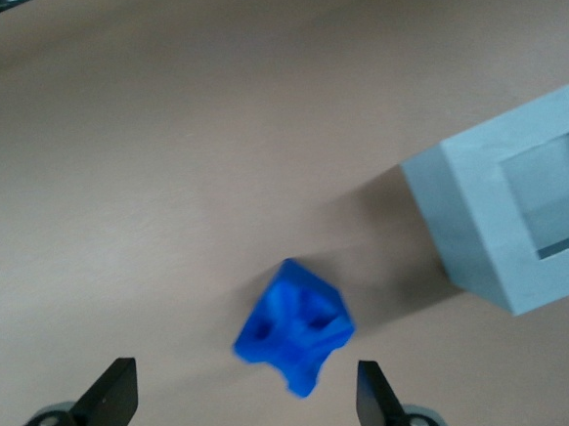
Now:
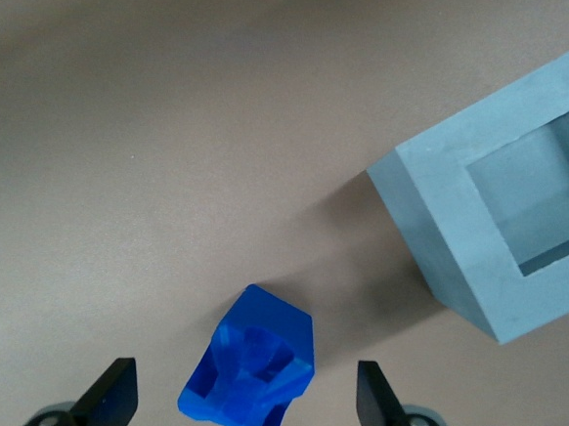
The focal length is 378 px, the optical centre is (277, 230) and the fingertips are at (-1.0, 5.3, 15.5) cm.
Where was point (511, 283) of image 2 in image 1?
[529, 264]
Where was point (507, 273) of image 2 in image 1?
[526, 255]
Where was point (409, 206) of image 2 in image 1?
[441, 196]
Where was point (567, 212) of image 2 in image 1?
out of view
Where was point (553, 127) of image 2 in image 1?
out of view
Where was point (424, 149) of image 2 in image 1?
[465, 145]
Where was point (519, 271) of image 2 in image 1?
[537, 255]
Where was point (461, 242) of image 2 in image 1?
[489, 227]
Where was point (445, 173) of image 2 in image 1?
[481, 167]
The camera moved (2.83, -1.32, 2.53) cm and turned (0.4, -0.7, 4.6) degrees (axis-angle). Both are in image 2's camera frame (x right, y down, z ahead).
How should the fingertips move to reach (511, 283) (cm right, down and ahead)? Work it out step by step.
In image 1: (529, 264)
Lens distortion: small
Corrected for the turn = (529, 264) rotated by (-0.4, 0.7, -4.6) degrees = (538, 246)
Disparity in y = 246 - 283 = -37 px
Pixels from centre = 246 - 230 = 16 px
Depth = (focal length * move down - pixels from centre * move ahead) / disparity = (378 * (-1.32) - 16 * 2.53) / (-37) = (-498.96 - 40.48) / (-37) = -539.44 / (-37) = 14.6 cm
Right of the camera ≈ 9.2 cm
Down from the camera ≈ 2.1 cm
Offset = (right, down, depth) - fingertips = (9.2, 2.1, 14.6) - (-1.0, 5.3, 15.5) = (10.2, -3.2, -0.9) cm
Between the fingers? no
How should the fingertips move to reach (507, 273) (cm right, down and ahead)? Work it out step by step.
In image 1: (526, 255)
Lens distortion: small
Corrected for the turn = (526, 255) rotated by (-0.4, 0.7, -4.6) degrees = (534, 237)
Disparity in y = 237 - 273 = -36 px
Pixels from centre = 237 - 230 = 7 px
Depth = (focal length * move down - pixels from centre * move ahead) / disparity = (378 * (-1.32) - 7 * 2.53) / (-36) = (-498.96 - 17.71) / (-36) = -516.67 / (-36) = 14.4 cm
Right of the camera ≈ 8.9 cm
Down from the camera ≈ 1.7 cm
Offset = (right, down, depth) - fingertips = (8.9, 1.7, 14.4) - (-1.0, 5.3, 15.5) = (9.9, -3.6, -1.1) cm
Between the fingers? no
